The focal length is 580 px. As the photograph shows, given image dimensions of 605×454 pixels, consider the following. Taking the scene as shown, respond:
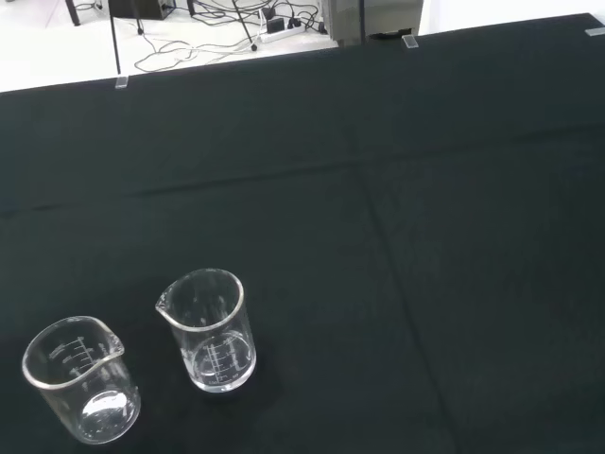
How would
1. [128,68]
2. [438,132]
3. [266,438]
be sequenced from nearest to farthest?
1. [266,438]
2. [438,132]
3. [128,68]

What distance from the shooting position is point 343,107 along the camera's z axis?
2.860ft

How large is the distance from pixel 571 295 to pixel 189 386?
14.93 inches

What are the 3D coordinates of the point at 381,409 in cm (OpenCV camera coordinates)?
(6.6, 15.6, 49.9)

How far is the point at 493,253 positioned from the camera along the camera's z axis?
625mm

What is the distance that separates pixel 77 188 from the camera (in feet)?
2.517

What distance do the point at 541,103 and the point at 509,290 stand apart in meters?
0.374

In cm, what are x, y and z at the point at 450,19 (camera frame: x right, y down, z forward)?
(51.4, -74.0, 206.2)

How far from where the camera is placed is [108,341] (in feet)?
1.536

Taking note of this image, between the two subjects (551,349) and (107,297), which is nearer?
(551,349)

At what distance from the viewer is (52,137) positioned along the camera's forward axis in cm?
86.6

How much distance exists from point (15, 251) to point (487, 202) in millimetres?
559

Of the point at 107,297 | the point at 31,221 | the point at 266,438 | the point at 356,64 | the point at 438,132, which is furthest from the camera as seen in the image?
the point at 356,64

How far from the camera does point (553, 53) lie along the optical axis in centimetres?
94.3

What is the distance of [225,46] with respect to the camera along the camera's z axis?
9.032 feet

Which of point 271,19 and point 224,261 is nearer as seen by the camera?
point 224,261

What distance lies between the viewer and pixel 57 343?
47.6 centimetres

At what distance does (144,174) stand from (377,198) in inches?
12.44

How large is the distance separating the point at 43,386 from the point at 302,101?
1.914 feet

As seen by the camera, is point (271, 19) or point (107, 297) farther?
point (271, 19)

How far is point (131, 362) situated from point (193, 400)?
3.11 inches

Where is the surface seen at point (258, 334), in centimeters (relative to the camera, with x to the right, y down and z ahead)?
(-4.6, 10.5, 56.7)

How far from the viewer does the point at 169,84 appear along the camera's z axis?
37.87 inches
